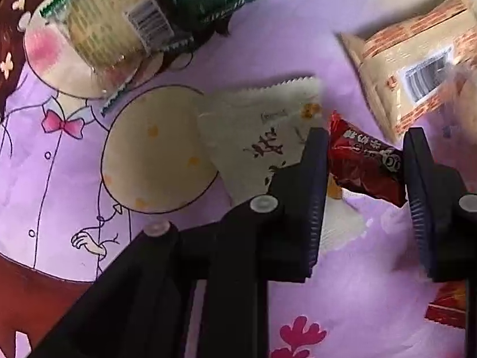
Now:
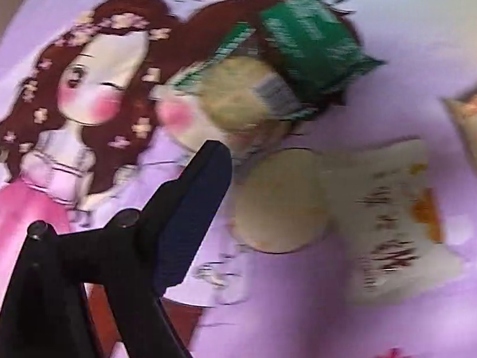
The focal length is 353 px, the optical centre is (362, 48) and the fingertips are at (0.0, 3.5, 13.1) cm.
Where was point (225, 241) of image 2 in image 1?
[100, 200]
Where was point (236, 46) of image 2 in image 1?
out of view
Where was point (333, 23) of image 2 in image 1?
out of view
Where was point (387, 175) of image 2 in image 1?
[276, 118]
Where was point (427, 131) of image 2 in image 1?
[322, 68]
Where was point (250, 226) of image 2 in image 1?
[124, 181]
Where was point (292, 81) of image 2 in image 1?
[170, 5]
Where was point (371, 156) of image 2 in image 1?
[258, 95]
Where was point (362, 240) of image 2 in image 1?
[248, 196]
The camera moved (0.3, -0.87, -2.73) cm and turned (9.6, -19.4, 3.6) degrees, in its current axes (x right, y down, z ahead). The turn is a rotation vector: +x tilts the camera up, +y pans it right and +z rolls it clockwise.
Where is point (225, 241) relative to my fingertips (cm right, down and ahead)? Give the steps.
Same point in image 1: (100, 200)
Lens distortion: too large to triangulate
Depth ≈ 16.8 cm
Right of the camera ≈ -7.8 cm
Down from the camera ≈ 10.9 cm
From the fingertips = (right, down, depth) - fingertips = (-7.8, 10.9, 16.8) - (0.0, 3.5, 13.1) = (-7.8, 7.4, 3.7) cm
Would the fingertips close on that exact spot? no
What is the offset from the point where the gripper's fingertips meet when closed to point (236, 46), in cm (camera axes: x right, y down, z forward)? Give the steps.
Same point in image 1: out of view, so can't triangulate
Depth ≈ 22.6 cm
Right of the camera ≈ -8.5 cm
Down from the camera ≈ -0.1 cm
From the fingertips = (right, down, depth) - fingertips = (-8.5, -0.1, 22.6) - (0.0, 3.5, 13.1) = (-8.5, -3.6, 9.5) cm
Would the fingertips close on that exact spot? no
